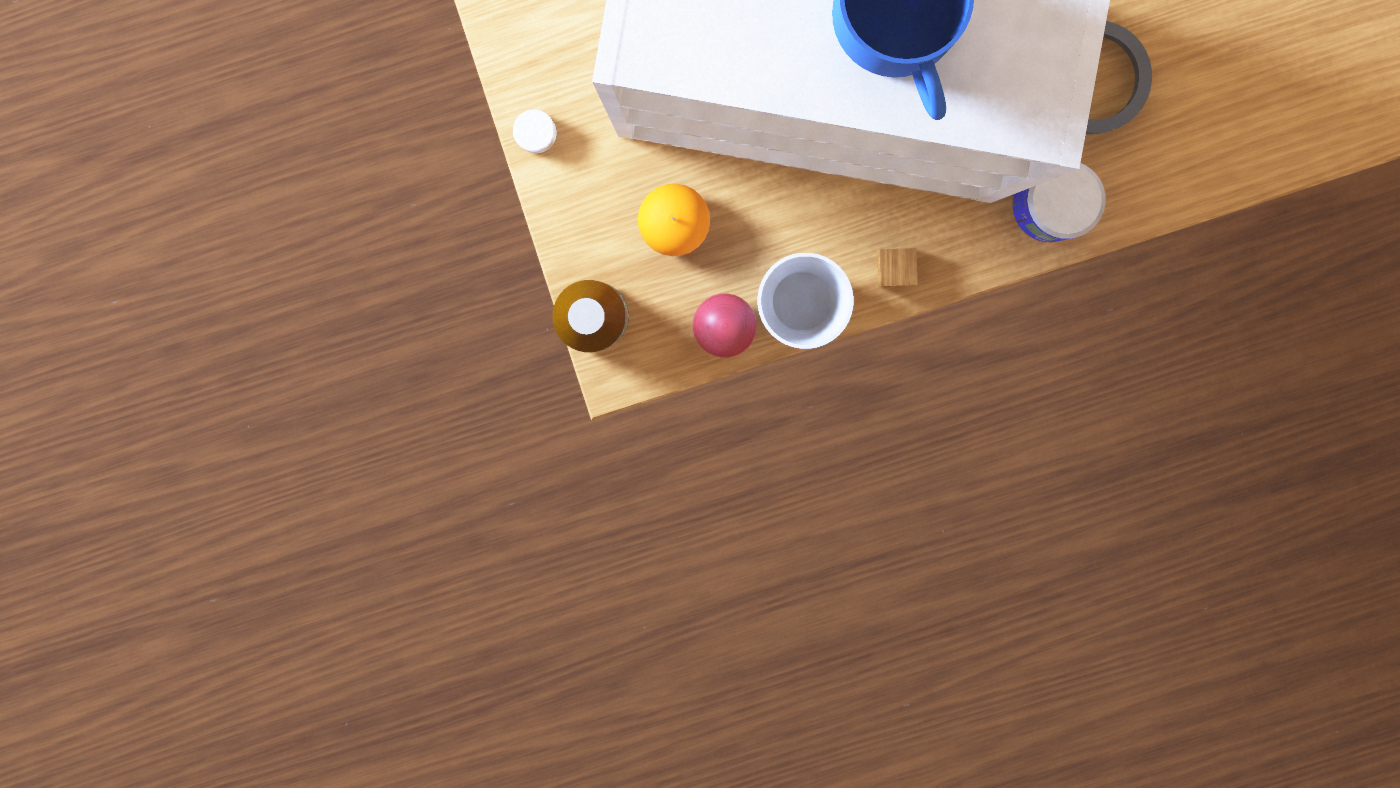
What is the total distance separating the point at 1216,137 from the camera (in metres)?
2.439

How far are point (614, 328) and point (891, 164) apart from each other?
274 mm

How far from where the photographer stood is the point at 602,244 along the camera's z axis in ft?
8.012

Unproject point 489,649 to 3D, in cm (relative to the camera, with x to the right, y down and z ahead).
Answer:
(-25.0, 30.4, 326.7)

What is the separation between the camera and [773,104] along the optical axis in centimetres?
186.4

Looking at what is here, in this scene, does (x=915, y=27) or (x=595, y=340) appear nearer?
(x=915, y=27)

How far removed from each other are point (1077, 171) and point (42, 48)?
1.453 m

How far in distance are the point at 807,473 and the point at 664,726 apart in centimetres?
34.6

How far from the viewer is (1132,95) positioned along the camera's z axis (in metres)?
2.430

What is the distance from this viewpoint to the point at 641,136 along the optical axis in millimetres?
2426

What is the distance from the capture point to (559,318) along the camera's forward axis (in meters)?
2.315

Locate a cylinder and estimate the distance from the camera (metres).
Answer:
(534, 131), 2.407 metres

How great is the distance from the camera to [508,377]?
3258 mm

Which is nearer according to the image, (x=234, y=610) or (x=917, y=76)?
(x=917, y=76)

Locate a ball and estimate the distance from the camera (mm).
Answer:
(724,325), 2387 mm

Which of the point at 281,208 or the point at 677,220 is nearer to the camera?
the point at 677,220

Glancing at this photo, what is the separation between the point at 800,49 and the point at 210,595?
1.617 m

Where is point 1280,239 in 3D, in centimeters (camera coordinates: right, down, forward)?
(68.7, -18.3, 325.2)

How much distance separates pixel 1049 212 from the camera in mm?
2319
